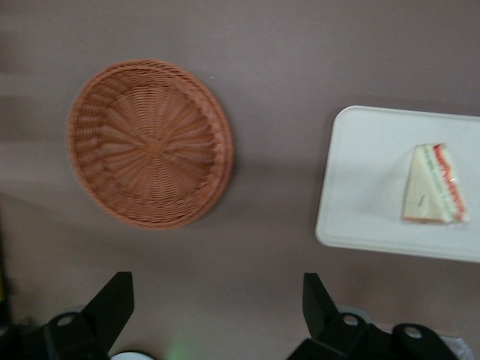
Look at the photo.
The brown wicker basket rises 60mm from the tabletop.
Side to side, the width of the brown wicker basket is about 288mm.
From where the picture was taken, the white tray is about 522mm away.
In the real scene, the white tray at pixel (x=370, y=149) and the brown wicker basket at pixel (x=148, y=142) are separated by 404mm, point to point.
